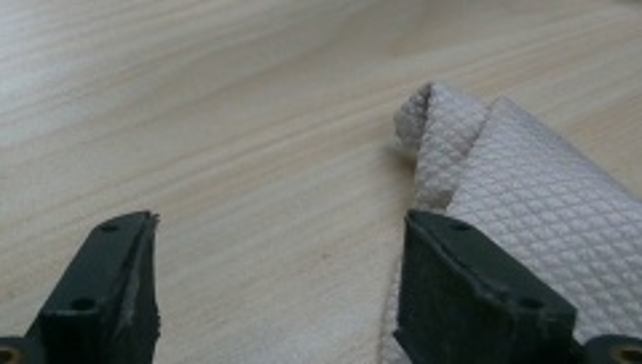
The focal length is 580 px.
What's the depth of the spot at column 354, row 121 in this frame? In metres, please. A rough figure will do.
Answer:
0.18 metres.
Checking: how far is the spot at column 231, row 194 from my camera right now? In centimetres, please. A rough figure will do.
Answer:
15 centimetres.
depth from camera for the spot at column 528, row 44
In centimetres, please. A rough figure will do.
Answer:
22 centimetres.
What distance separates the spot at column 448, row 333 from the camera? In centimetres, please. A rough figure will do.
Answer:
9 centimetres.
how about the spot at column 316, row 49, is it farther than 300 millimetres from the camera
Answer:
Nope.
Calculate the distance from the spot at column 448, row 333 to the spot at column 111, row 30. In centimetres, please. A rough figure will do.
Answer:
16 centimetres.
